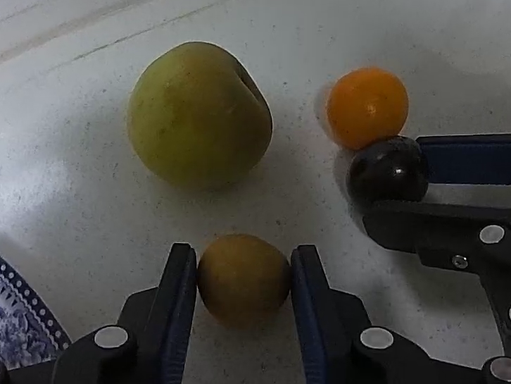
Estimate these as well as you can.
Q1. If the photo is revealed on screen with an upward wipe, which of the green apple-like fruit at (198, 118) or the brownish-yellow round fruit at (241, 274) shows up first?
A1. The brownish-yellow round fruit

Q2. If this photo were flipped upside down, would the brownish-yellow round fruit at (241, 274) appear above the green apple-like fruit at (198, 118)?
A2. Yes

